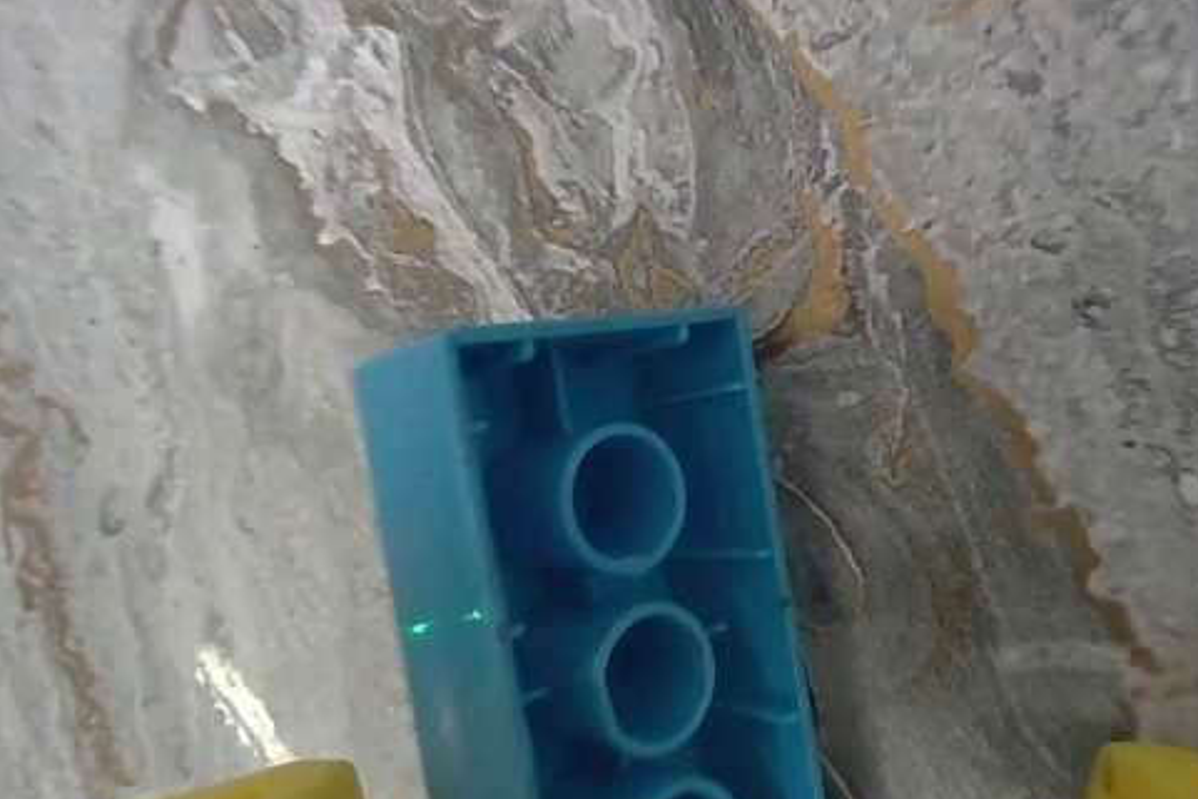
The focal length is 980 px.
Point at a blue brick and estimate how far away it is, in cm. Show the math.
Position in the image: (581, 777)
Opposite edges: (415, 704), (799, 642)
Size in the image = √((799 − 415)² + (704 − 642)²) = 389 px
Physical size ≈ 3.5 cm
Depth = focal length × physical size ÷ size in the image = 980 × 3.5 ÷ 389 = 8.8 cm
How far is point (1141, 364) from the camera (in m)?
0.09
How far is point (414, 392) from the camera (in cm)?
7.8
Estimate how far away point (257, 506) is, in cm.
12.6
